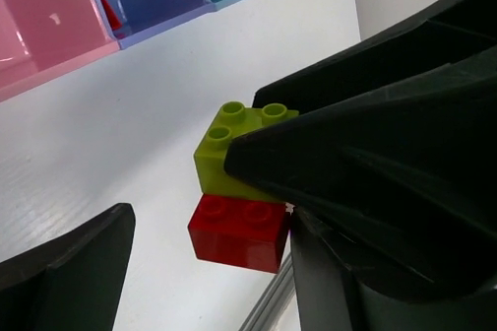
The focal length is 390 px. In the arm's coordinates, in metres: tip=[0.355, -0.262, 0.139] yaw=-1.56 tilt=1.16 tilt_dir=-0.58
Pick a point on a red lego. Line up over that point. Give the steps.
Red lego: pixel (234, 231)
Where the gripper would land: (206, 215)
Offset right in the picture ~ -0.009 m, ignoring height (the point only appears right of the landing spot because of the viewpoint)
Offset up in the picture ~ -0.004 m
Picture right, in the arm's axes = (cos(yaw), sin(yaw)) = (cos(-1.56), sin(-1.56)) = (0.011, -1.000)
Picture up, in the arm's axes = (-sin(yaw), cos(yaw)) = (1.000, 0.011)
Move = offset right * picture right + offset up * picture up = -0.009 * (0.011, -1.000) + (-0.004) * (1.000, 0.011) = (-0.004, 0.009) m
New position = tip + move = (0.355, -0.262) + (-0.004, 0.009) = (0.351, -0.253) m
Distance to move = sqrt((-0.004)**2 + 0.009**2) = 0.010 m
Lined up to begin with (within 0.02 m)? 0.010 < 0.02, so yes
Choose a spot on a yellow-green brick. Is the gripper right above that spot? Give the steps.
Yellow-green brick: pixel (236, 119)
Where the gripper would land: (206, 215)
Offset right in the picture ~ 0.000 m
Offset up in the picture ~ 0.035 m
Picture right, in the arm's axes = (cos(yaw), sin(yaw)) = (cos(-1.56), sin(-1.56)) = (0.011, -1.000)
Picture up, in the arm's axes = (-sin(yaw), cos(yaw)) = (1.000, 0.011)
Move = offset right * picture right + offset up * picture up = 0.000 * (0.011, -1.000) + 0.035 * (1.000, 0.011) = (0.035, 0.000) m
New position = tip + move = (0.355, -0.262) + (0.035, 0.000) = (0.390, -0.262) m
Distance to move = sqrt(0.035**2 + 0.000**2) = 0.035 m
Lined up (within 0.02 m)? 0.035 >= 0.02, so no
